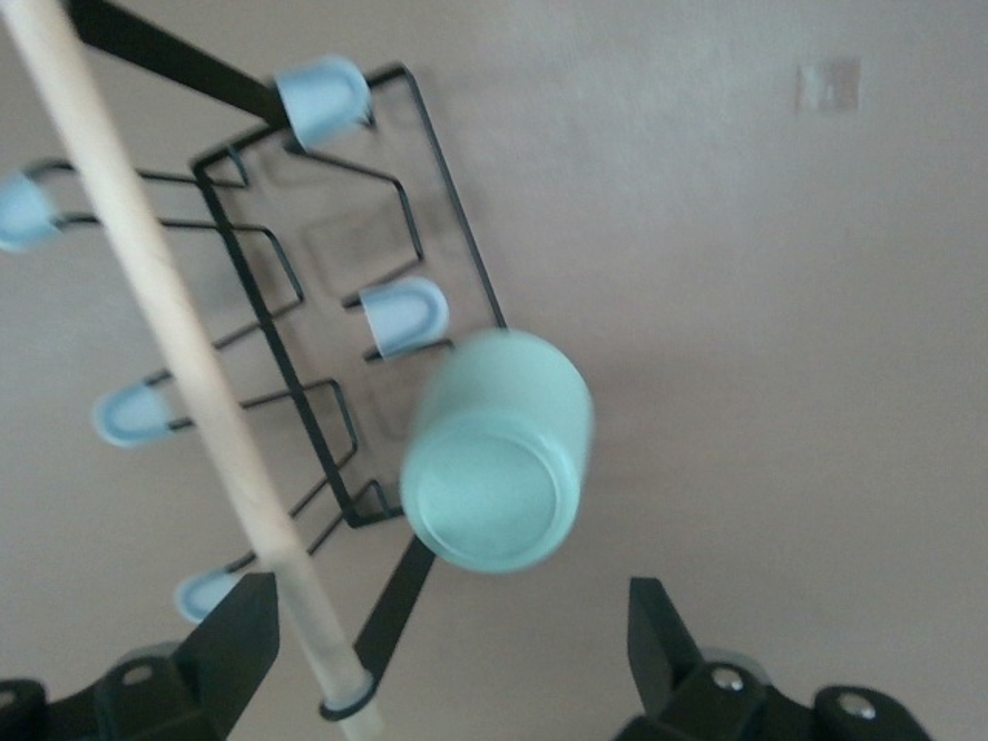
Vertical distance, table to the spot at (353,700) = 18.0 cm.
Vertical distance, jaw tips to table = 18.0 cm.
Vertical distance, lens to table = 32.5 cm.
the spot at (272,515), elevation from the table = 17.5 cm.
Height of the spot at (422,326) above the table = 14.7 cm.
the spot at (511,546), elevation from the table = 16.2 cm.
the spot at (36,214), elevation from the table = 15.1 cm.
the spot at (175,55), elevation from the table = 13.0 cm.
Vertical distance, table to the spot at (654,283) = 0.0 cm.
